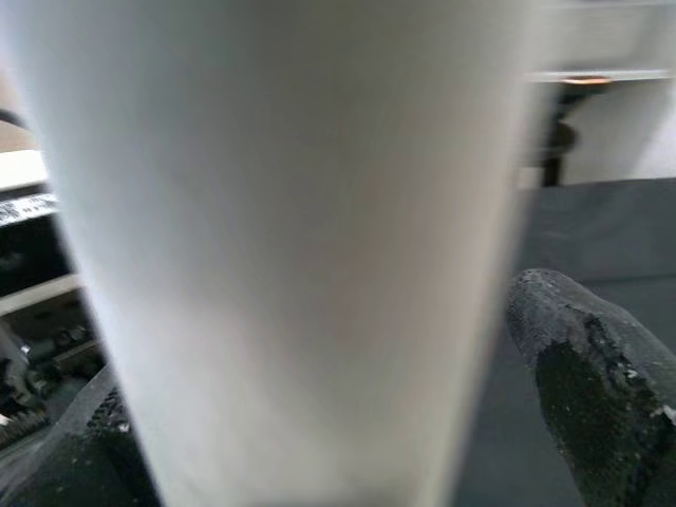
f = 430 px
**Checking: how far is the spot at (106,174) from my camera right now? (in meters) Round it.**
0.04

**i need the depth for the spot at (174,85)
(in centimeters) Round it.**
4

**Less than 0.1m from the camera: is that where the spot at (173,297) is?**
Yes.

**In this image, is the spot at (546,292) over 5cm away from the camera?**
Yes.

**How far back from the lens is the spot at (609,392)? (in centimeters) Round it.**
6

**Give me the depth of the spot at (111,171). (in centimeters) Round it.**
4

